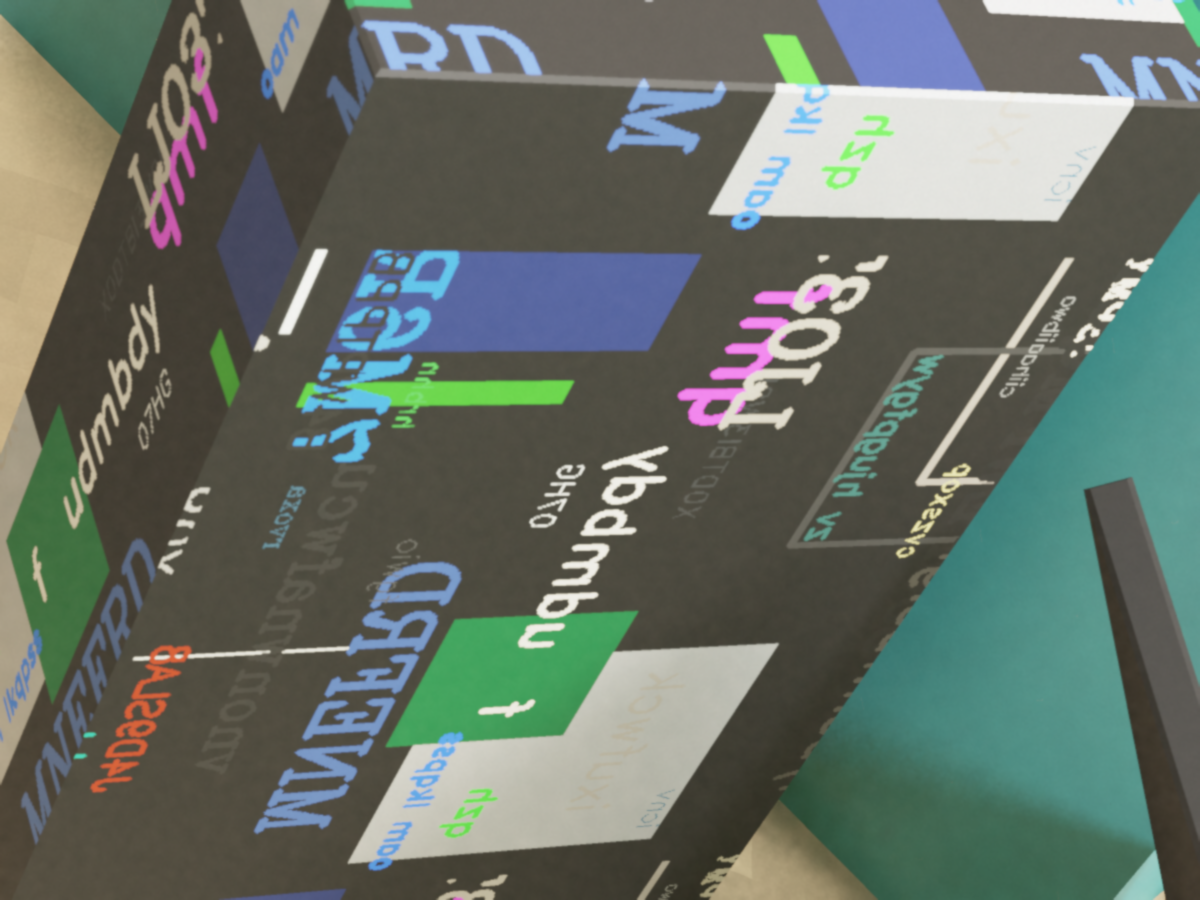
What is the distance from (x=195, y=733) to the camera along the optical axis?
0.57 meters

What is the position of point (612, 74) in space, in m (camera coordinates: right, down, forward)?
(0.002, -0.052, 0.472)

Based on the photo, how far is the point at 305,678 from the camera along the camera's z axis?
56.5 cm

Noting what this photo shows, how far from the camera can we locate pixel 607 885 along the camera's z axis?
0.66 metres

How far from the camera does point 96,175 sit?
75.7cm

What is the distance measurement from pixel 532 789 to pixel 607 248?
150mm

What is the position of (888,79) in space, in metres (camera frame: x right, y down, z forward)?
(0.042, -0.053, 0.495)

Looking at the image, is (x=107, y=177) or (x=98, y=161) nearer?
(x=107, y=177)

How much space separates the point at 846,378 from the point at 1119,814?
0.14m

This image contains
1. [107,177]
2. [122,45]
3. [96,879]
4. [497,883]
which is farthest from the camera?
[122,45]

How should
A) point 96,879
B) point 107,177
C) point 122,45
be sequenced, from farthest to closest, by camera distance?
point 122,45
point 96,879
point 107,177

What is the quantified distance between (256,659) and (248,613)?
0.01 m

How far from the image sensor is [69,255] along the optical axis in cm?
73.8

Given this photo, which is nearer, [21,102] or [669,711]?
[669,711]

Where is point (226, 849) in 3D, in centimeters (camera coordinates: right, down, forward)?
(-6.5, 7.0, 60.0)

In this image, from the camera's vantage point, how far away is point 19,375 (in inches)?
27.97

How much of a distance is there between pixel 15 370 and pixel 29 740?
5.84 inches

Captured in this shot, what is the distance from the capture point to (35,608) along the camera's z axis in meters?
0.58

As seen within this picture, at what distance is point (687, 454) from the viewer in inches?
21.63

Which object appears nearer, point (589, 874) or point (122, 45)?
point (589, 874)

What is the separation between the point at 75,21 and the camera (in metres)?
0.76

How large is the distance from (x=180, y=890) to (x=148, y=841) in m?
0.02
